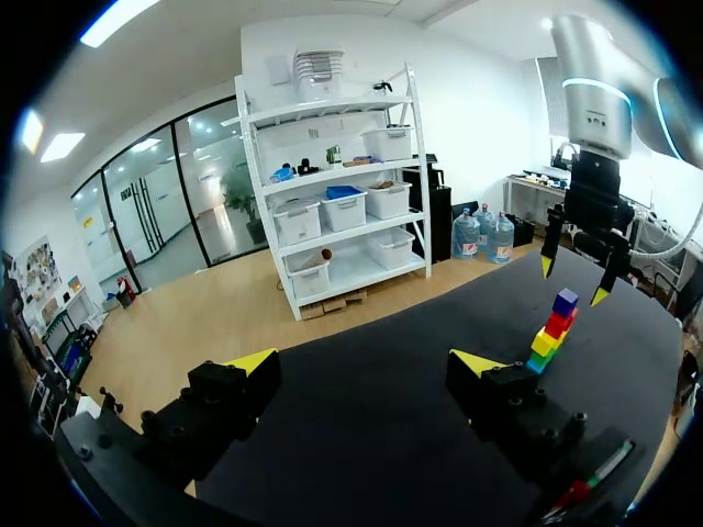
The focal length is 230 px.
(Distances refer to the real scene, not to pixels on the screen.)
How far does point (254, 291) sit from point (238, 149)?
1.712m

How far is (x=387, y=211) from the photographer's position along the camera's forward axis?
1552mm

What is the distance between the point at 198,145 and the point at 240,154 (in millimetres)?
609

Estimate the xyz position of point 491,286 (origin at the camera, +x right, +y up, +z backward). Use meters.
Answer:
(0.330, -0.045, -0.522)

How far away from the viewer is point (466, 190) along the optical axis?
90.50 inches

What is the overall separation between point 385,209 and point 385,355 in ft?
4.190

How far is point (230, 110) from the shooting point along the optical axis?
193.2 centimetres

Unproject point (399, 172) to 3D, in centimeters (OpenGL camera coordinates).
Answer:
(32.3, 82.7, -186.6)

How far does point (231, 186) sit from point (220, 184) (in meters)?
0.153

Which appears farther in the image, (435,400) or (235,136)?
(235,136)

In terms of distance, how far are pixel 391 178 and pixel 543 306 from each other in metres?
1.711

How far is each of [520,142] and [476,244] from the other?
1800mm

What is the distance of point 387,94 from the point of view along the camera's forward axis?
124.2 cm

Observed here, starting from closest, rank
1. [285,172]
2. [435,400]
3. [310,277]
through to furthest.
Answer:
[435,400] → [285,172] → [310,277]

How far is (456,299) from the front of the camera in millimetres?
504

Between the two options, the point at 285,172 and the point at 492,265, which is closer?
the point at 285,172

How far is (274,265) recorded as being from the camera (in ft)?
8.075

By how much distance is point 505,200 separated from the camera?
8.074ft

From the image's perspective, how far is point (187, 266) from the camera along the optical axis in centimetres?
257.2

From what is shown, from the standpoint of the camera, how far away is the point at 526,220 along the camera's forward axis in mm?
2534

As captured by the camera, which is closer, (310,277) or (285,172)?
(285,172)

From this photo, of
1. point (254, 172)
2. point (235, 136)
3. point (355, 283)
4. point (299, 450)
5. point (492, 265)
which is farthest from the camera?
point (235, 136)

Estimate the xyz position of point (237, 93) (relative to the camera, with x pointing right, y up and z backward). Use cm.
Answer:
(-71.7, 100.9, -90.4)
